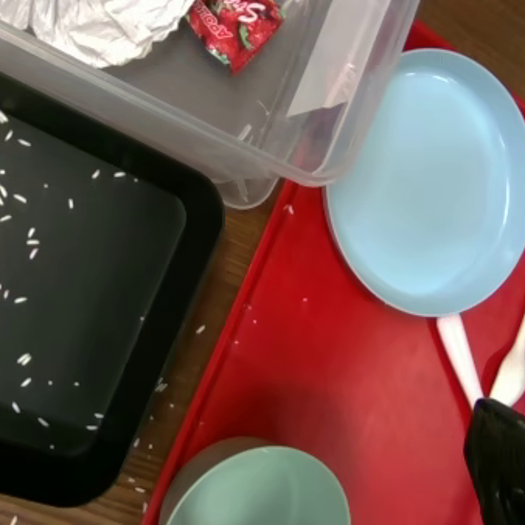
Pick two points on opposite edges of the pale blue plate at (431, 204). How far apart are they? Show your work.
Actual size ≈ 18.2 cm
Opposite edges: (380, 297), (501, 84)
Size in pixels = √((501 - 380)² + (297 - 84)²) = 245 px
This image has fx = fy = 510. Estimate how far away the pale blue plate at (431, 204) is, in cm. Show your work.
Distance = focal length · actual size / size in pixels = 510 · 18.2 / 245 = 37.9 cm
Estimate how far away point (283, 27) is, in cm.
32.2
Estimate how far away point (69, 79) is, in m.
0.20
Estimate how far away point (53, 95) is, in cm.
24.9
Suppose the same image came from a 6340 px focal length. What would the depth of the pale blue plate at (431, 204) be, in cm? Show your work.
Distance = focal length · actual size / size in pixels = 6340 · 18.2 / 245 = 471.0 cm
